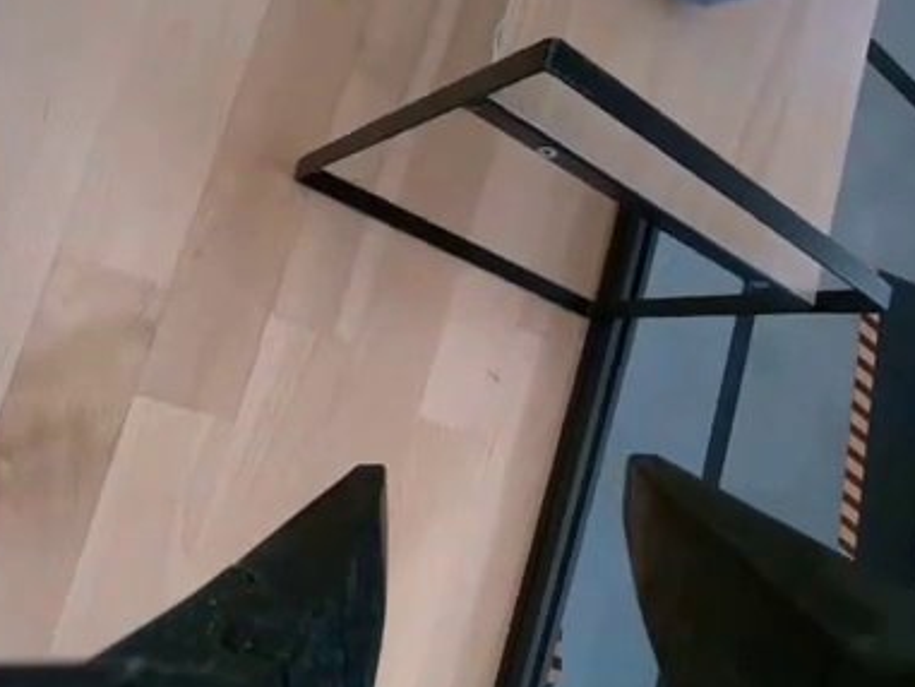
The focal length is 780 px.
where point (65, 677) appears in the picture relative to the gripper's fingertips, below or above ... below
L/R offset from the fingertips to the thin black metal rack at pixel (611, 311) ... right 0.10 metres
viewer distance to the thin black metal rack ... 0.47 metres
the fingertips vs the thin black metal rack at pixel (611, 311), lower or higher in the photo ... lower
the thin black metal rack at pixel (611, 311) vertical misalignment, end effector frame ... down 0.08 metres
